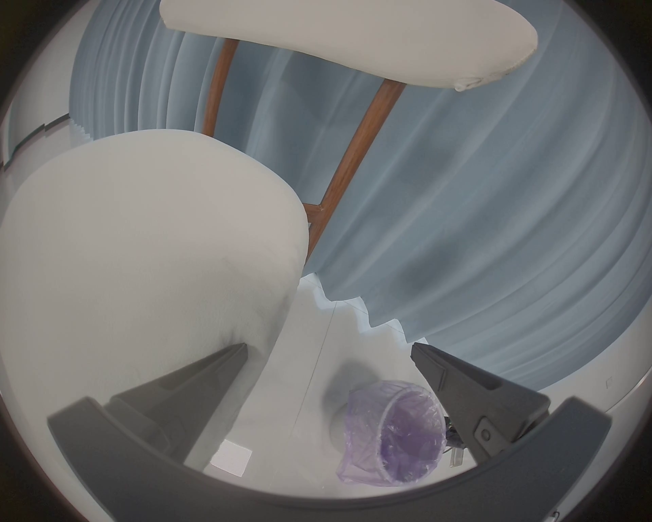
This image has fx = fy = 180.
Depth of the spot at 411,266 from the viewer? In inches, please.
The spot at 411,266 has a depth from the camera of 21.6 in.
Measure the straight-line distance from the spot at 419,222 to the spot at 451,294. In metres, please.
Going straight from the spot at 419,222 to the spot at 451,294 covers 0.335 m.
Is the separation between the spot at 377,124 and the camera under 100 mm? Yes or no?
No.
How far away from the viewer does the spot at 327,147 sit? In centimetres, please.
The spot at 327,147 has a depth from the camera of 38.8 cm.
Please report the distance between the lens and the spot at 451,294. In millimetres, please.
Seen from the camera, the spot at 451,294 lies at a depth of 543 mm.
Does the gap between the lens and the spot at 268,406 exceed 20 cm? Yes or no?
Yes.
